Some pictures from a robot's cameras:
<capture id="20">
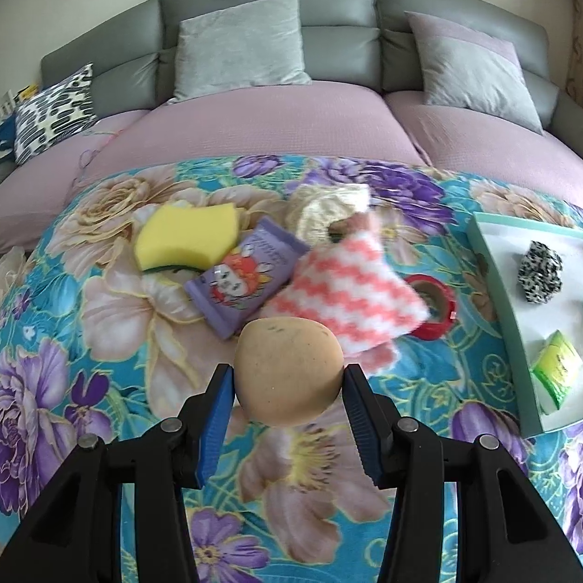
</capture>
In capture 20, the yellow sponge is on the left.
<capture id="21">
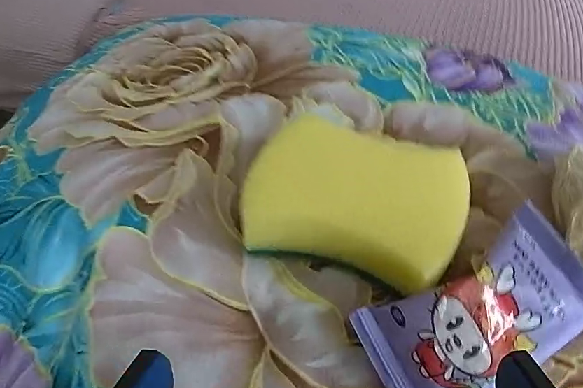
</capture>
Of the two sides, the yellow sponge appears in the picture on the right.
